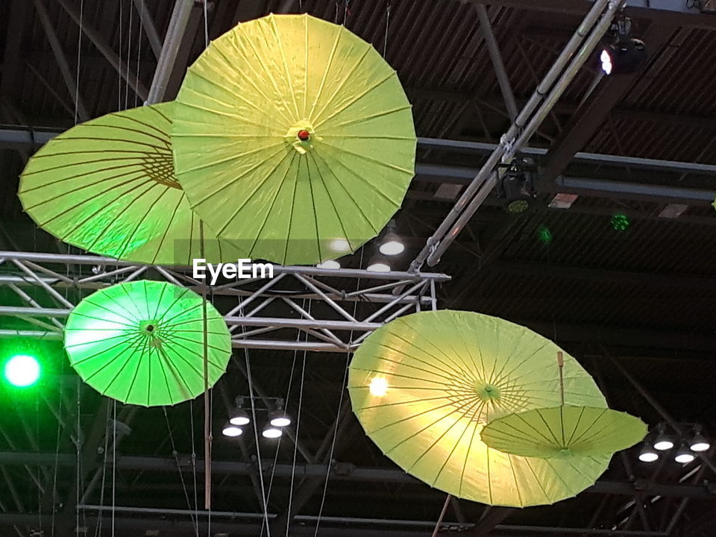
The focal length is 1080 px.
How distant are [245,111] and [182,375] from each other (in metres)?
2.74

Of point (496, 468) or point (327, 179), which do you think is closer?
point (327, 179)

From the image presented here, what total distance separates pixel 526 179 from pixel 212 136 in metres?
4.42

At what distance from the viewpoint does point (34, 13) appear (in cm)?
863

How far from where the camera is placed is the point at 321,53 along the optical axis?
14.4 feet

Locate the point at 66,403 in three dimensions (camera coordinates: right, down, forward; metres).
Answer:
(-3.56, 1.65, 13.08)

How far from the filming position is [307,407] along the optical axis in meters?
14.9

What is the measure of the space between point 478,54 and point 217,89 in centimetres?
505

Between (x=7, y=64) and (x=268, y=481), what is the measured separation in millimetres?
7489

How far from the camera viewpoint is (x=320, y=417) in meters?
15.0

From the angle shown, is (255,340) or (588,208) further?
(588,208)

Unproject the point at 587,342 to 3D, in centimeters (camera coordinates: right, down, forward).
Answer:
(285, 92, 1359)

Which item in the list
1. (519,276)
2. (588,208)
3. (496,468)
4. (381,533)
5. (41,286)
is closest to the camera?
(496,468)

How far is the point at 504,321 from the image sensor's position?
22.0 ft

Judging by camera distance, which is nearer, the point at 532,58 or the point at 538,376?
the point at 538,376

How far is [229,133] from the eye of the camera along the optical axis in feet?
14.9

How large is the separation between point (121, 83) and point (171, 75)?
2128 millimetres

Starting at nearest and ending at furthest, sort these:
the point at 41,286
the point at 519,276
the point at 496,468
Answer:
the point at 496,468 → the point at 41,286 → the point at 519,276

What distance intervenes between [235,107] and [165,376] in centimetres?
276

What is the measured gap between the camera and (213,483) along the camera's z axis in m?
16.1

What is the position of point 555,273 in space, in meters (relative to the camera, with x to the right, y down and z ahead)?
(2.21, 0.05, 12.23)

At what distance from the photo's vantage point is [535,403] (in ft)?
20.9

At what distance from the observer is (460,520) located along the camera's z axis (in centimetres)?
1583
